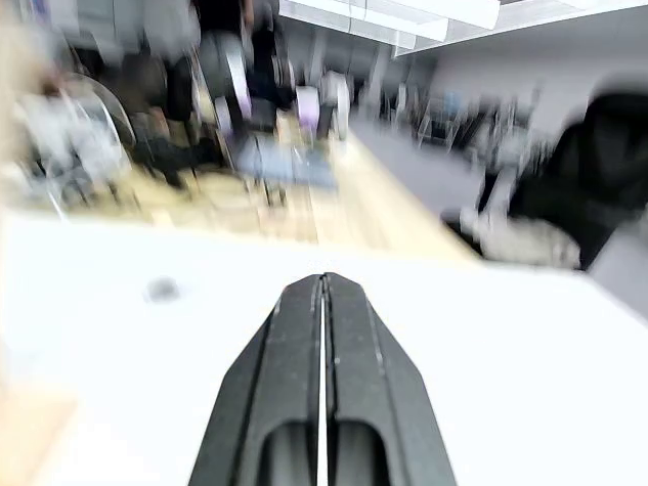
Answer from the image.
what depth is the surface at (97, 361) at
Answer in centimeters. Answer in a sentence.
The camera sees the surface at (97, 361) at a depth of 22.7 centimeters.
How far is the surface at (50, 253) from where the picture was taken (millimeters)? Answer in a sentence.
The surface at (50, 253) appears at a camera distance of 321 millimeters.
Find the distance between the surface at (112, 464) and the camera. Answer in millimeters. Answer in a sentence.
Along the camera's viewing axis, the surface at (112, 464) is 169 millimeters out.
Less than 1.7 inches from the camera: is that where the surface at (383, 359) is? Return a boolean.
false
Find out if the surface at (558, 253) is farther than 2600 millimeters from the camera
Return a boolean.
false
